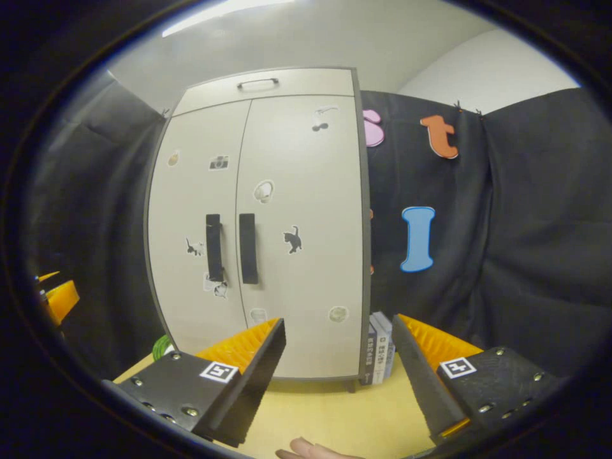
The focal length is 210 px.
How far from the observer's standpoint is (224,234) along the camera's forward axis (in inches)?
15.85

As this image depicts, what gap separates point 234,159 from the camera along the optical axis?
0.404 metres

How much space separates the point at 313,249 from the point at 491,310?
3.158 feet

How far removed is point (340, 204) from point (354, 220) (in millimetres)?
45

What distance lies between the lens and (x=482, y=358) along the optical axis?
0.048 meters

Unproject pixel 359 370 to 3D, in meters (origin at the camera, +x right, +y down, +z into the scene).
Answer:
(0.118, 0.408, 0.390)

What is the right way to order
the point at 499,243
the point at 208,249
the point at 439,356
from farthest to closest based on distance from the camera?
the point at 499,243, the point at 208,249, the point at 439,356

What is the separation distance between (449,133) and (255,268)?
1.061 metres

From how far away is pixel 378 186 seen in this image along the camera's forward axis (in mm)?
764

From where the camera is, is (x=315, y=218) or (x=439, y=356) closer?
(x=439, y=356)

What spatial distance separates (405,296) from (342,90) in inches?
35.88

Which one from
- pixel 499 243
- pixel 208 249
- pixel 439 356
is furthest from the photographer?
pixel 499 243

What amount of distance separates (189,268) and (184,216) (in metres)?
0.131

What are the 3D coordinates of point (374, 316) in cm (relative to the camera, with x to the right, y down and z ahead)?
(21.6, 32.5, 58.7)

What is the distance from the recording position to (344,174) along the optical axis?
0.391 meters

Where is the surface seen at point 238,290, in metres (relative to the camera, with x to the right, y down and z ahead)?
(-0.147, 0.144, 0.404)

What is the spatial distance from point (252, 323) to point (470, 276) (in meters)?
0.948

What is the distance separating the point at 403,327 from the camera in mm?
112

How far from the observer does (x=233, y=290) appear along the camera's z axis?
40.4 centimetres

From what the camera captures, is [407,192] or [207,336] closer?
[207,336]

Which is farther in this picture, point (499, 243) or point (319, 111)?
point (499, 243)

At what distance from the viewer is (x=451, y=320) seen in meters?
0.759

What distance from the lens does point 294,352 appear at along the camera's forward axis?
40.2cm
